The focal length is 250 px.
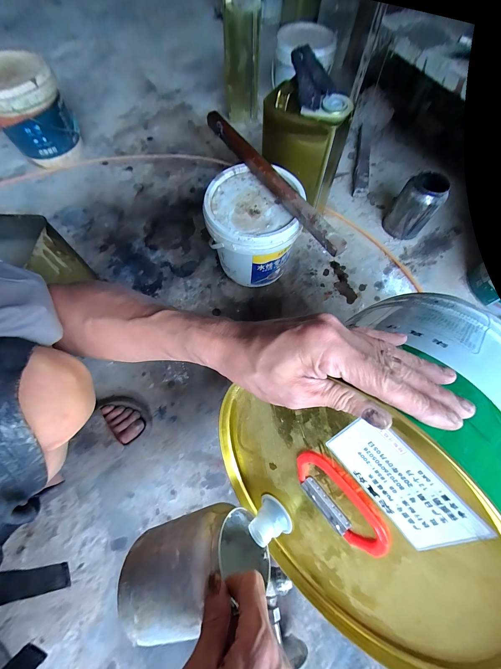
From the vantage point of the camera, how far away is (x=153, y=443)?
52.0 centimetres

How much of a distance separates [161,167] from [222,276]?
461 millimetres

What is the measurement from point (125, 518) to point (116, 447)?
130mm

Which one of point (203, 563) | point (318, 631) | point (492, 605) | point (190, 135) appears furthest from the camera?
point (190, 135)

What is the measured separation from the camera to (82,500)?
0.48 m

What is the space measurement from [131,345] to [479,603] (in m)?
0.31

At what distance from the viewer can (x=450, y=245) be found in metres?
0.67

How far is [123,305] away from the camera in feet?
0.79

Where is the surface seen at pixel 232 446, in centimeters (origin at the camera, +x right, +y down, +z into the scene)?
(-2.3, 14.4, 32.6)

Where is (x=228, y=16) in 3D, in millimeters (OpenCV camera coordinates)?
(-56, -791, 633)

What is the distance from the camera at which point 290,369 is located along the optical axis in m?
0.17

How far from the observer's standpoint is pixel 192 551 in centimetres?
24.4

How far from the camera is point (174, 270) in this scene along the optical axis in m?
0.66

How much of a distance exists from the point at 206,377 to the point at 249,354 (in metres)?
0.41

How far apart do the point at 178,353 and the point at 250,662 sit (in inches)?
8.42

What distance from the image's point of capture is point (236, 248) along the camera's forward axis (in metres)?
0.49

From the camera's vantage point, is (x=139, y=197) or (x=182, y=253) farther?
(x=139, y=197)

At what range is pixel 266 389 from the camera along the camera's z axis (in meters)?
0.18

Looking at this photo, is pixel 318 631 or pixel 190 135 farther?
pixel 190 135

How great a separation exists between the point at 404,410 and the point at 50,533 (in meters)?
0.64

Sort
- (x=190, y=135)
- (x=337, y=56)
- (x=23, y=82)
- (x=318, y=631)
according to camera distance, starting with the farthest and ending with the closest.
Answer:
1. (x=337, y=56)
2. (x=190, y=135)
3. (x=23, y=82)
4. (x=318, y=631)

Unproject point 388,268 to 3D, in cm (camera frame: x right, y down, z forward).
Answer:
(35.4, -17.0, 65.2)

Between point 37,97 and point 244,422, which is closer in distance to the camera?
point 244,422
